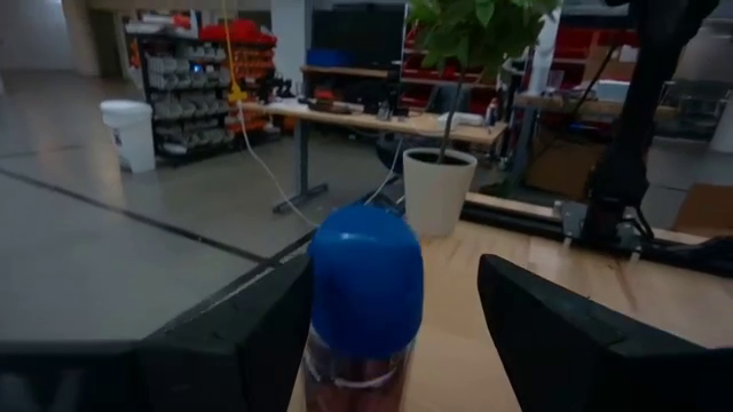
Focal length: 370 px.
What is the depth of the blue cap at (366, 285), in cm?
12.5
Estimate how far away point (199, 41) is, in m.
3.818
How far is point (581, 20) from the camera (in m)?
4.035
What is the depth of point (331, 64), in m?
5.060
